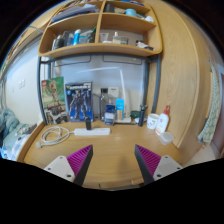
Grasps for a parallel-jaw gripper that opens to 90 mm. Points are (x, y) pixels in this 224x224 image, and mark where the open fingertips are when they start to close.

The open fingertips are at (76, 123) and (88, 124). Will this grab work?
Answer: No

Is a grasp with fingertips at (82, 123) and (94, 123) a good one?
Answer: Yes

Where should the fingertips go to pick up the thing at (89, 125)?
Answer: [[82, 124], [94, 123]]

